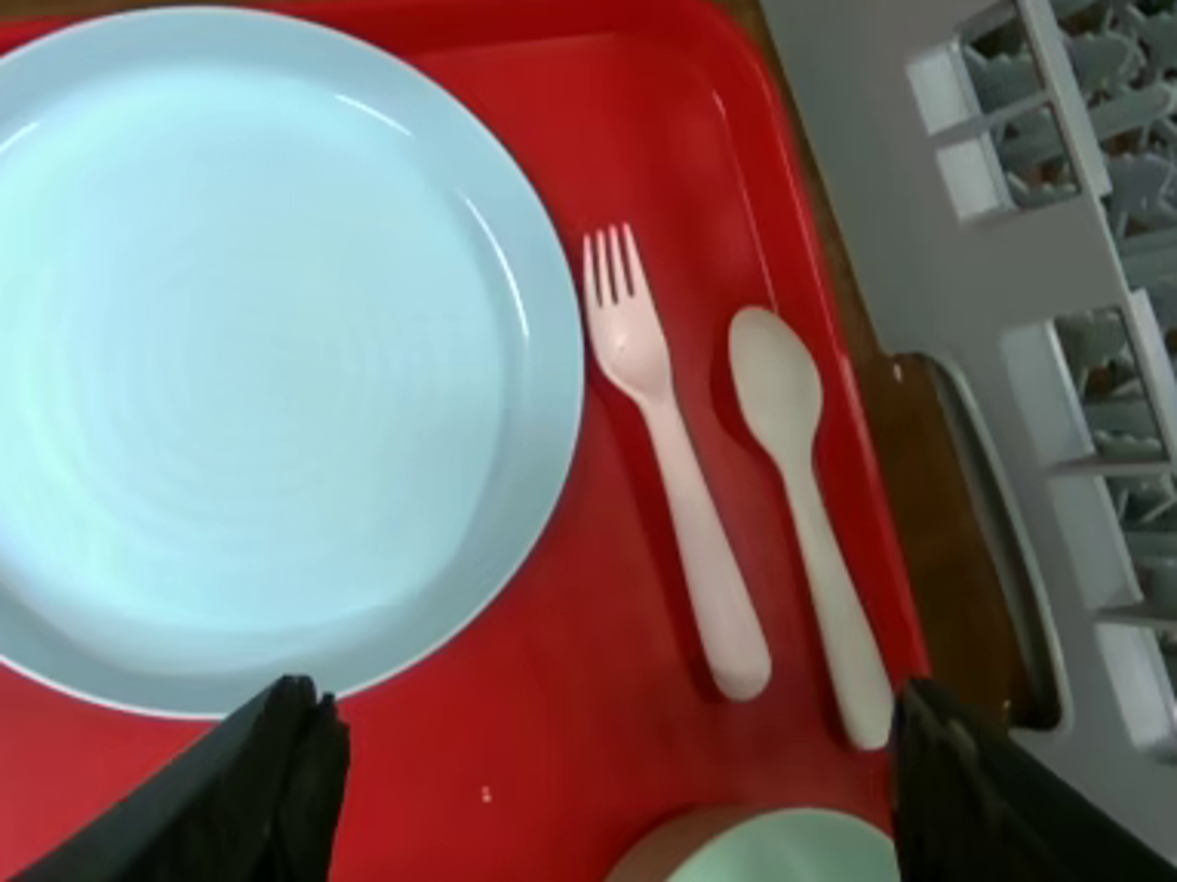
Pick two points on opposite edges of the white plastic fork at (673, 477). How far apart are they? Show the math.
Real size: about 15.8 cm
Edges: (594, 236), (746, 700)
Size in the image = sqrt((746 - 594)^2 + (700 - 236)^2) = 488 px
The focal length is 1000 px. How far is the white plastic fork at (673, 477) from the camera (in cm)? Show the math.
Depth = focal length * real size / size in the image = 1000 * 15.8 / 488 = 32.4 cm
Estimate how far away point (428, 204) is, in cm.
29.6
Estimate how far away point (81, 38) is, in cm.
25.1
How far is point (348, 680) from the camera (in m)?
0.264
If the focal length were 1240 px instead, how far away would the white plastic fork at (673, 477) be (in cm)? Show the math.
Depth = focal length * real size / size in the image = 1240 * 15.8 / 488 = 40.1 cm
